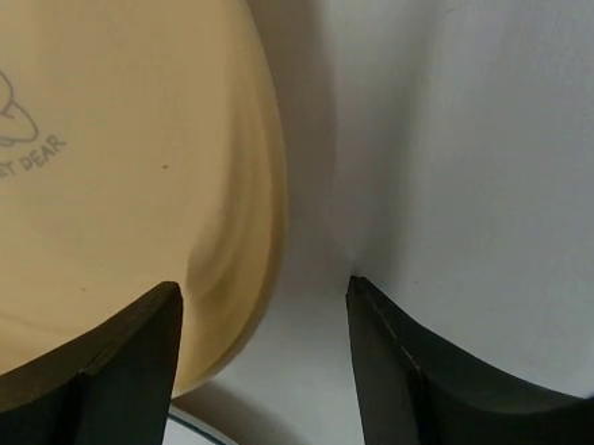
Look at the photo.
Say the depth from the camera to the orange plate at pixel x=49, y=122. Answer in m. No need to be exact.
I'd estimate 0.14 meters.
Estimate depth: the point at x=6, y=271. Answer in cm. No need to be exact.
It's roughly 19 centimeters from the lens.
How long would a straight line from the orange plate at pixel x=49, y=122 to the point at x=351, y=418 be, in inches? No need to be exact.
Approximately 5 inches.
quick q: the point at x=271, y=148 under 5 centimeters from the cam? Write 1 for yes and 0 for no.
0
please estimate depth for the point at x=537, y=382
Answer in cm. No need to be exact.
The depth is 15 centimeters.
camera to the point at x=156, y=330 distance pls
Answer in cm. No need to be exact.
It's roughly 11 centimeters from the lens.
